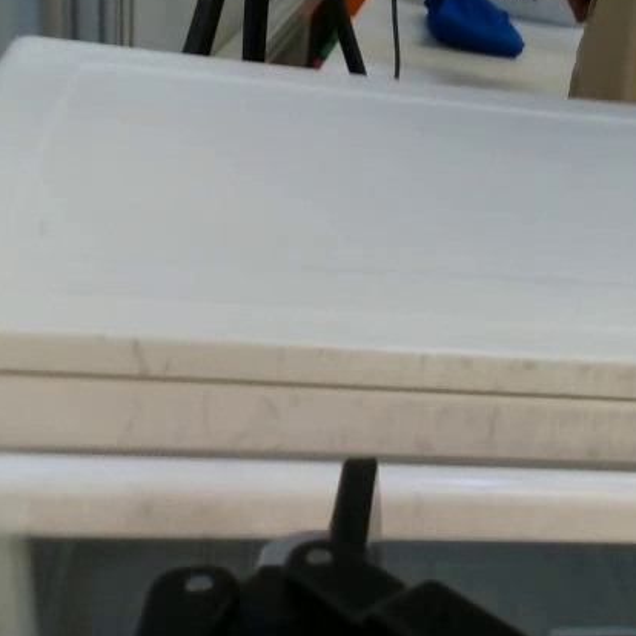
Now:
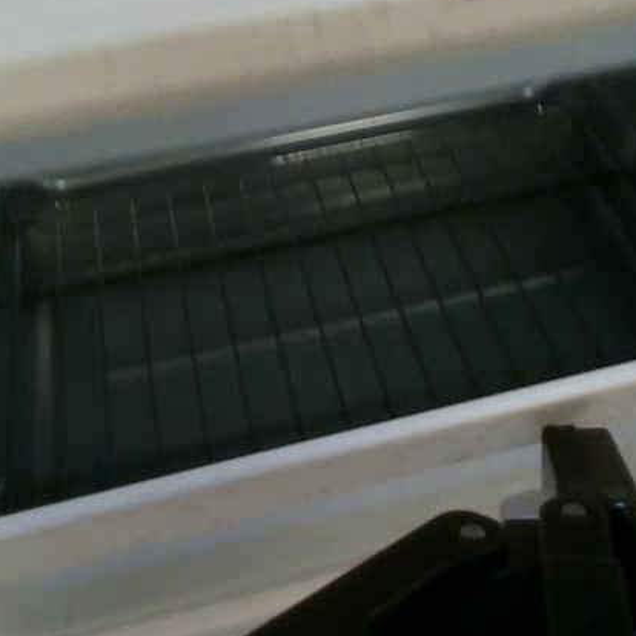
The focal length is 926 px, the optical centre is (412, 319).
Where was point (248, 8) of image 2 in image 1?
[382, 349]
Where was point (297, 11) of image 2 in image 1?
[414, 358]
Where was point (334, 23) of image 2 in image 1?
[436, 371]
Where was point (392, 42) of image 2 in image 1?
[471, 391]
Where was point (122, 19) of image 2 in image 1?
[299, 336]
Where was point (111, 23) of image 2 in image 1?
[291, 338]
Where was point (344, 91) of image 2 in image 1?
[430, 415]
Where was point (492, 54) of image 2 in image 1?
[536, 414]
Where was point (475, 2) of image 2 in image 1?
[532, 379]
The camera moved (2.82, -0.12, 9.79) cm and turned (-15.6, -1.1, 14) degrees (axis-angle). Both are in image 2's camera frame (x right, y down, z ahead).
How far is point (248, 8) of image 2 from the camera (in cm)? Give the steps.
In image 1: (382, 349)
Lens distortion: small
With the camera's turn undone = (382, 349) rotated by (15.6, 1.1, -14) degrees = (376, 100)
Parallax in x = 376 − 248 = 128 px
Pixels from centre = 376 − 412 = -36 px
Depth = (focal length × move right − pixels from centre × move ahead) ÷ parallax = (926 × 2.82 − (-36) × 9.79) ÷ 128 = (2611.32 − (-352.44)) ÷ 128 = 2963.76 ÷ 128 = 23.2 cm
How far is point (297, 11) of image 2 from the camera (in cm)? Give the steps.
In image 1: (414, 358)
Lens distortion: small
With the camera's turn undone = (414, 358) rotated by (15.6, 1.1, -14) degrees = (410, 101)
Parallax in x = 410 − 297 = 113 px
Pixels from centre = 410 − 412 = -2 px
Depth = (focal length × move right − pixels from centre × move ahead) ÷ parallax = (926 × 2.82 − (-2) × 9.79) ÷ 113 = (2611.32 − (-19.58)) ÷ 113 = 2630.9 ÷ 113 = 23.3 cm
